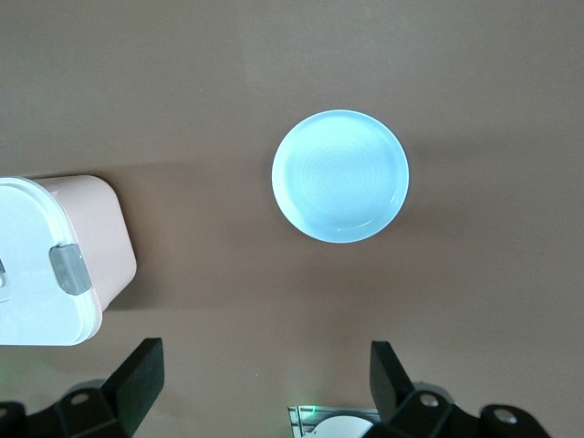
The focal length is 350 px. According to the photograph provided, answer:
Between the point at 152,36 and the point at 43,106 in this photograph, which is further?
the point at 43,106

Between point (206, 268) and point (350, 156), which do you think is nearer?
point (350, 156)

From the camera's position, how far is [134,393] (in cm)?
12.1

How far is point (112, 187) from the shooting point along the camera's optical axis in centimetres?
56.2

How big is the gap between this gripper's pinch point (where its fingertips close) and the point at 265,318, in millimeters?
449

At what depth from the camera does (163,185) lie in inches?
21.49

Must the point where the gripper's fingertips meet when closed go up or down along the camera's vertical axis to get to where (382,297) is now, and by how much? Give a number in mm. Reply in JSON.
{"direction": "down", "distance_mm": 60}

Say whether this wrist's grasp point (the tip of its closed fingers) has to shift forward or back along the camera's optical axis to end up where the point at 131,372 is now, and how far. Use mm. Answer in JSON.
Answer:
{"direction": "back", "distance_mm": 44}

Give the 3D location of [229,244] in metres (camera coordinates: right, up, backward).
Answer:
(-0.103, -0.038, -0.561)

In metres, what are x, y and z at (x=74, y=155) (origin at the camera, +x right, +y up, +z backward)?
(-0.349, 0.103, -0.555)

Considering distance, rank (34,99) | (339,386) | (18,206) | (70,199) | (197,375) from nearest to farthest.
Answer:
(18,206), (70,199), (34,99), (339,386), (197,375)

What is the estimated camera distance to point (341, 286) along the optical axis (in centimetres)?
55.2

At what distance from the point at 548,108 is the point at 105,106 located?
23.37 inches

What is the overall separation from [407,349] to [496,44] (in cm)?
44.9

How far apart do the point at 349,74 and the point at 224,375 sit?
56.0 centimetres

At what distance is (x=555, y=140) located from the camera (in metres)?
0.43

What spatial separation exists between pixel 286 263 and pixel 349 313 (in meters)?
0.13

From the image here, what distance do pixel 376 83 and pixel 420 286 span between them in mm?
298

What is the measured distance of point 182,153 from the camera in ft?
1.71

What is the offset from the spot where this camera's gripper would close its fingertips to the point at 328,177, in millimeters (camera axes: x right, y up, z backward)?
(59, 119, -328)

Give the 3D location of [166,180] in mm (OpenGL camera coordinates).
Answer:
(-196, 62, -541)

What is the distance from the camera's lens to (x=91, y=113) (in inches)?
20.68

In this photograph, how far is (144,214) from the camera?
570 millimetres

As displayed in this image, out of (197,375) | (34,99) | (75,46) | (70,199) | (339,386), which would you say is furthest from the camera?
(197,375)

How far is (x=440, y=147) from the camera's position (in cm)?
45.6

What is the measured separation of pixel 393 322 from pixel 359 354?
86 mm

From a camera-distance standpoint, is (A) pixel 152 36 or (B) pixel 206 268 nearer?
(A) pixel 152 36
